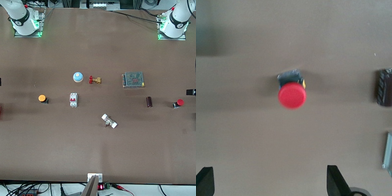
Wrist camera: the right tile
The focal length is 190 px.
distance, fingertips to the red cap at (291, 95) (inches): 4.5
